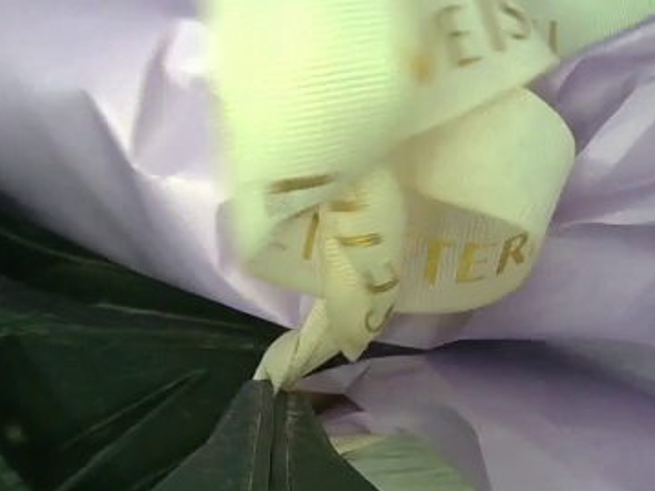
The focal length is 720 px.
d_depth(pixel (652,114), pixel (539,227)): 0.03 metres
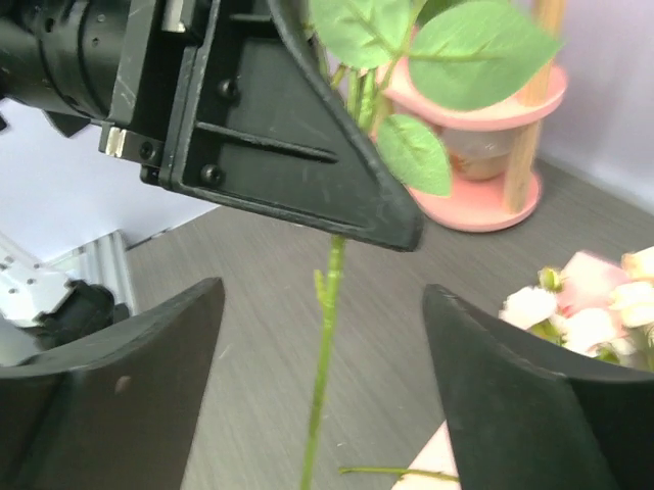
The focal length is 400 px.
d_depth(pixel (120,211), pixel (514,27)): 0.66 metres
